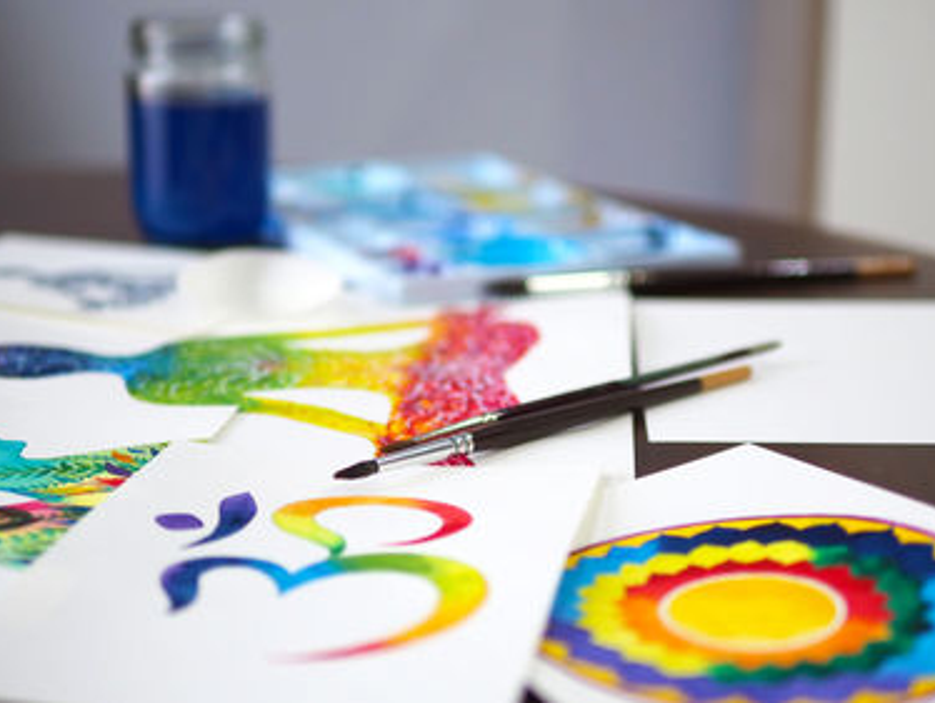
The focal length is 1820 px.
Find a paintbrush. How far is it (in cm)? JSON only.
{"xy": [706, 276], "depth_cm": 90.2}
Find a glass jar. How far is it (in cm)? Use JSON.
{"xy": [201, 131], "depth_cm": 95.8}
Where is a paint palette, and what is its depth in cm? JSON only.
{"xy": [468, 226], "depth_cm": 98.8}
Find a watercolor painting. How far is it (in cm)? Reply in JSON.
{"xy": [298, 361], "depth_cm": 78.2}
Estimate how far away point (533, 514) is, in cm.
62.5
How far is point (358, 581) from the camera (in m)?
0.591
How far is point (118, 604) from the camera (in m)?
0.574
